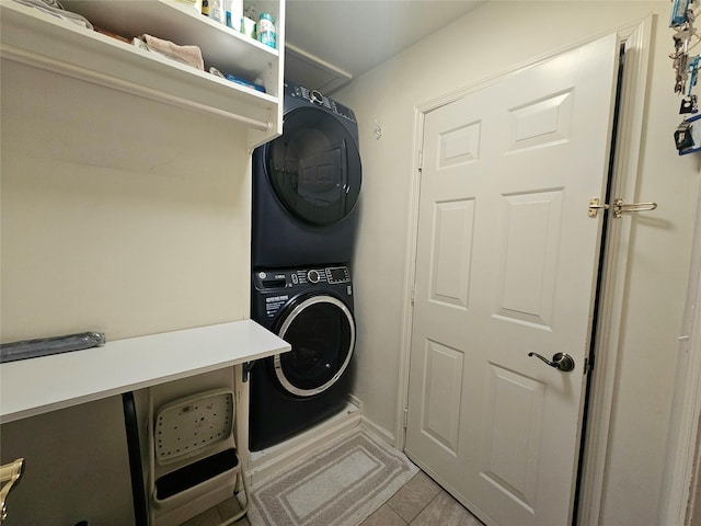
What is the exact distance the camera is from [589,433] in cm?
105

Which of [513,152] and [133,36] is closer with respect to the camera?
[133,36]

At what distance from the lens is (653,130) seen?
91 cm

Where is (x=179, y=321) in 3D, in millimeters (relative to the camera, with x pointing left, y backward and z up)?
(722, -1167, -247)

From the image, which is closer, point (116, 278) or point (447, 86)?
point (116, 278)

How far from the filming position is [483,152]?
4.17 ft

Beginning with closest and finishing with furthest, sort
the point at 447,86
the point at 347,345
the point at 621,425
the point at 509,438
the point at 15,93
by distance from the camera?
the point at 15,93 → the point at 621,425 → the point at 509,438 → the point at 447,86 → the point at 347,345

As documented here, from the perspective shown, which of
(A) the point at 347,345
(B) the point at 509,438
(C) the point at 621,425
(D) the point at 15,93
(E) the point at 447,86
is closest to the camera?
(D) the point at 15,93

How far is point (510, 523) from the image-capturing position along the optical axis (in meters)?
1.20

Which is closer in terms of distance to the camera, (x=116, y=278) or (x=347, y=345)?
(x=116, y=278)

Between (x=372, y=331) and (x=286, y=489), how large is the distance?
97 cm

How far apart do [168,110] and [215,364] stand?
3.21 ft

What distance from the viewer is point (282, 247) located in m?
1.52

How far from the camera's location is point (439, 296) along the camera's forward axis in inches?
58.4

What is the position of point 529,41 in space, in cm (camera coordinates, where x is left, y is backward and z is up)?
(-76, -117, 94)

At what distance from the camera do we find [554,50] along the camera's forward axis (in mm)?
1090

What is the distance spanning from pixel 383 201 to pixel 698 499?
1577 mm

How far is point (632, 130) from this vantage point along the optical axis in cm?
94

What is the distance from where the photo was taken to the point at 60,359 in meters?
0.85

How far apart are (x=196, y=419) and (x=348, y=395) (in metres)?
1.11

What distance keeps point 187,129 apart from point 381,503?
193 cm

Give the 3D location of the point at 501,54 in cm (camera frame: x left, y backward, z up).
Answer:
(-68, -125, 94)

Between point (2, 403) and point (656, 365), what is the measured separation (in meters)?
1.83
